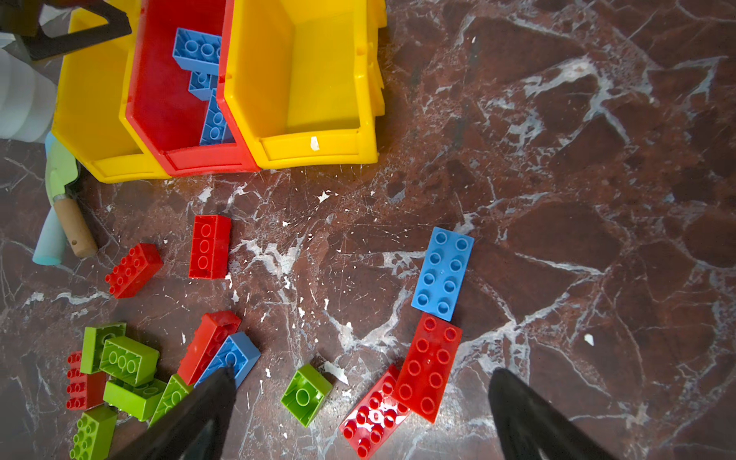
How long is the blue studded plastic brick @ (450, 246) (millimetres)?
Approximately 63 millimetres.
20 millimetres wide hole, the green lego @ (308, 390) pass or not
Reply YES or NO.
NO.
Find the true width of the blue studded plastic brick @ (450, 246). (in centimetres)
Approximately 3.1 centimetres.
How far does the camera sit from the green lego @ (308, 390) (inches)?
Approximately 8.9 inches.
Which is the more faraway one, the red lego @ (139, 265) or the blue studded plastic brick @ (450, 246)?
The red lego.
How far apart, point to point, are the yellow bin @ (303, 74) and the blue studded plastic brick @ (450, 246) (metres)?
Approximately 0.234 metres.
